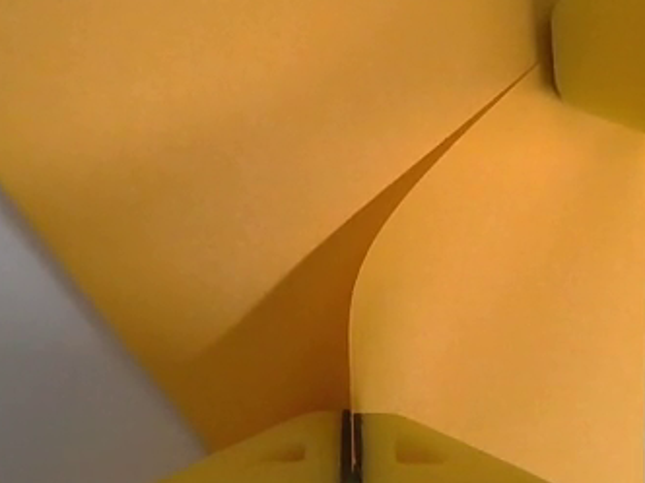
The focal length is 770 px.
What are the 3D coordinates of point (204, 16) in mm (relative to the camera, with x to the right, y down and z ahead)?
(-14, -27, 91)

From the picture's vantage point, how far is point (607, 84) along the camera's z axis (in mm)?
95

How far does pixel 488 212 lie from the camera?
0.103 metres

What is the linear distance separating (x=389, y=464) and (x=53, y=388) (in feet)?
0.125

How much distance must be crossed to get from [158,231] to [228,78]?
0.020 metres

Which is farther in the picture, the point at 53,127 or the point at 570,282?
the point at 570,282

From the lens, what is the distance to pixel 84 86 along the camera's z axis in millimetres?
87

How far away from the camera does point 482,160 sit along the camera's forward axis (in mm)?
102

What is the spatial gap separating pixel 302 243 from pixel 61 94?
3.3 cm

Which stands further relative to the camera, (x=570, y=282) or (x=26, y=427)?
(x=570, y=282)

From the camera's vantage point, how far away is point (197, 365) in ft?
0.303

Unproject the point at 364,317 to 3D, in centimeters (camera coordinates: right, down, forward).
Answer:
(0.5, 0.9, 9.8)

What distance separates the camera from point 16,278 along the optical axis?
86mm

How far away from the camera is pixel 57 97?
86mm

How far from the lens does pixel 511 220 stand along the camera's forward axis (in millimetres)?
104

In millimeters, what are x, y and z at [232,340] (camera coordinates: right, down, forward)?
(-11, 12, 93)

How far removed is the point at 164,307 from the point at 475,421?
0.044 m

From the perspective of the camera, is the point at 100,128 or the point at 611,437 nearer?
the point at 100,128

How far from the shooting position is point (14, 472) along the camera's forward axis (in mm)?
87
